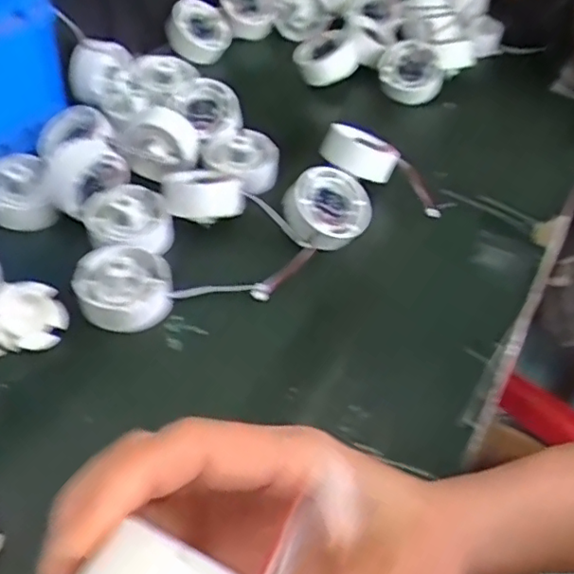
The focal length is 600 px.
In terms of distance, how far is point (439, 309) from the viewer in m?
0.503

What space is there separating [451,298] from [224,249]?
0.621 ft

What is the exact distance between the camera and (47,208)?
427 millimetres

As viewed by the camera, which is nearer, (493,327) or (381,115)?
(493,327)

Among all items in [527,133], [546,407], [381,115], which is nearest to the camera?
[381,115]

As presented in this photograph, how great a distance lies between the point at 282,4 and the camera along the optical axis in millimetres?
625

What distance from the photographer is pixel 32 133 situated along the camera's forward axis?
473 mm

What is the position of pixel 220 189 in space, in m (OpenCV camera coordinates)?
(-0.048, -0.070, 0.431)

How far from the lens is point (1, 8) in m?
0.404

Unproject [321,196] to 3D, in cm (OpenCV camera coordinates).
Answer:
(2.4, -6.4, 42.4)

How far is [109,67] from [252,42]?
192 millimetres

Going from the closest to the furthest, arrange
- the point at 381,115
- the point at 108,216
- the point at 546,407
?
the point at 108,216
the point at 381,115
the point at 546,407

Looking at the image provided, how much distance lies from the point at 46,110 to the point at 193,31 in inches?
6.84

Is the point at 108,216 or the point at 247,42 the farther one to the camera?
the point at 247,42

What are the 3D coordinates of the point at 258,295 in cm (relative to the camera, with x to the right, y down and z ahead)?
(-1.9, 0.6, 40.2)

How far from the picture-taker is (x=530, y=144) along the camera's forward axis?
0.777 metres

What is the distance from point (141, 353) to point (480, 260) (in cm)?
25.7

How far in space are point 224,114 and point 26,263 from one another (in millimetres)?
194

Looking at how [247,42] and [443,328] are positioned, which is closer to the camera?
[443,328]

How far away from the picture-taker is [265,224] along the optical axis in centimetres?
43.3

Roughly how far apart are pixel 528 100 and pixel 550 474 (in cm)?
47.5

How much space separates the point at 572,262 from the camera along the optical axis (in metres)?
0.783

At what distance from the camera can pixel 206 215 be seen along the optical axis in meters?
0.424
